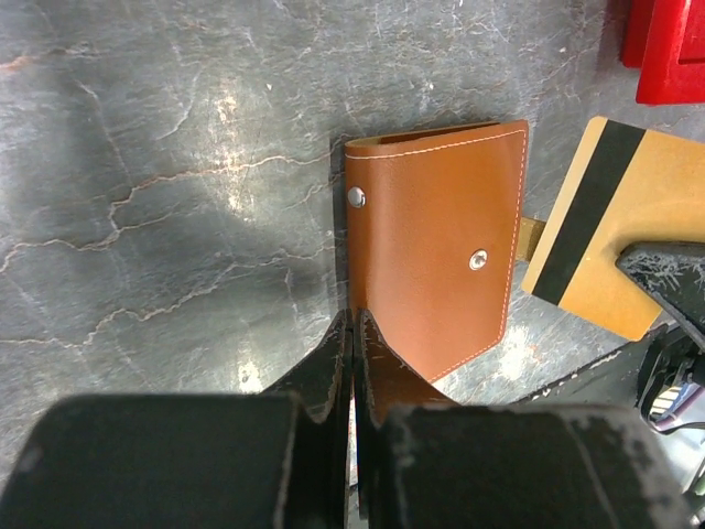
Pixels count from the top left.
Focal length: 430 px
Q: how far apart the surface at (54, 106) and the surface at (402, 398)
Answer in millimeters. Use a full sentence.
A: From the surface at (54, 106) to the surface at (402, 398) it is 97mm.
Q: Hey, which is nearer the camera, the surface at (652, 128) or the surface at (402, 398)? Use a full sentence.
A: Checking the surface at (652, 128) against the surface at (402, 398), the one with less depth is the surface at (402, 398).
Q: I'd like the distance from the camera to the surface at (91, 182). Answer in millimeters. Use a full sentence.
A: Judging by eye, the surface at (91, 182) is 104mm from the camera.
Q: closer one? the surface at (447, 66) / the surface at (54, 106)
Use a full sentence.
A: Checking the surface at (447, 66) against the surface at (54, 106), the one with less depth is the surface at (54, 106).
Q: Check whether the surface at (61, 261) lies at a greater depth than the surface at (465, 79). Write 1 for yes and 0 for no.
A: 0
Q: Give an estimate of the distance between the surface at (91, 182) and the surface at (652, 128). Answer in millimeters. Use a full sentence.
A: The surface at (652, 128) lies at a distance from the surface at (91, 182) of about 270mm.
